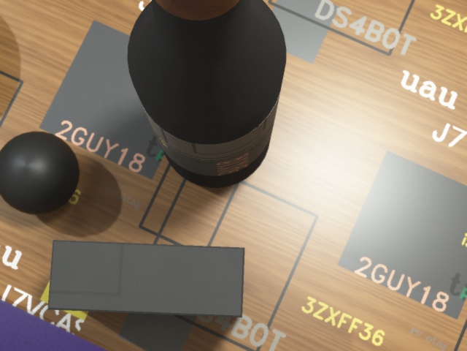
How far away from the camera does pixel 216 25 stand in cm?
23.4

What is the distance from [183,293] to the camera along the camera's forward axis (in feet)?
1.16

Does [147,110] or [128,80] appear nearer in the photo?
[147,110]

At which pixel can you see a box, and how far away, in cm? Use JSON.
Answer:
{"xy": [147, 278], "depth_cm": 35.5}

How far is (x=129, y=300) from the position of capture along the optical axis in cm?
35.3

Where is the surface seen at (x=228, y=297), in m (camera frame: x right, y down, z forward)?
(-0.002, 0.053, 0.353)

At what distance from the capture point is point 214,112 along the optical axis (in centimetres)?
28.8

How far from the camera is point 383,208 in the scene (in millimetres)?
433

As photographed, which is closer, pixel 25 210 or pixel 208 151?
pixel 208 151

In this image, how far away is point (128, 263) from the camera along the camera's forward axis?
35.6cm

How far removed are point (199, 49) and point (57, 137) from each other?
0.591 ft

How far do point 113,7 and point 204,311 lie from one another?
191 millimetres

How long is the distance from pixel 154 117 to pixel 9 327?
113.2 cm

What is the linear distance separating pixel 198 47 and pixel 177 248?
5.12 inches

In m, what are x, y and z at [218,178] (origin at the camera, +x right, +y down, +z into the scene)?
(-0.008, 0.002, 0.405)

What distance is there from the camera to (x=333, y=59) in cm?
44.7

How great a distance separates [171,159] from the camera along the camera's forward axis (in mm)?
399

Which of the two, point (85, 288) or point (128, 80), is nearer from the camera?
point (85, 288)
